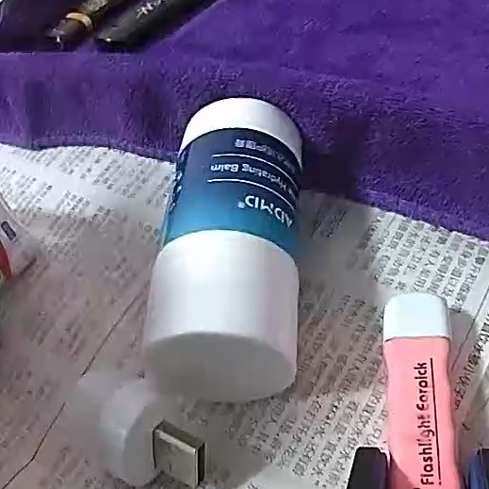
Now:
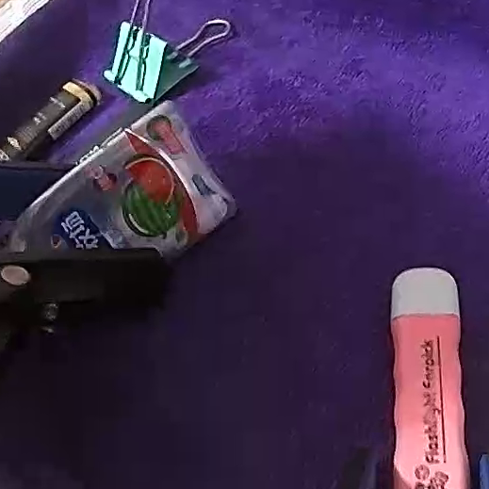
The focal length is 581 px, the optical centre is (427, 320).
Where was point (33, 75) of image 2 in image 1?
out of view
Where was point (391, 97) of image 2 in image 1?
out of view
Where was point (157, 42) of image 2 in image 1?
out of view
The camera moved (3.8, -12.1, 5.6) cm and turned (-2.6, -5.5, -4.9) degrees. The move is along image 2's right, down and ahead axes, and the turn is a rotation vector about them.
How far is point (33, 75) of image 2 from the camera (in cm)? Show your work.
Match in image 1: out of view, so can't triangulate
Estimated depth ≈ 20.2 cm
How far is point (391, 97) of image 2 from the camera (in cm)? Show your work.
Match in image 1: out of view, so can't triangulate
Estimated depth ≈ 18.9 cm
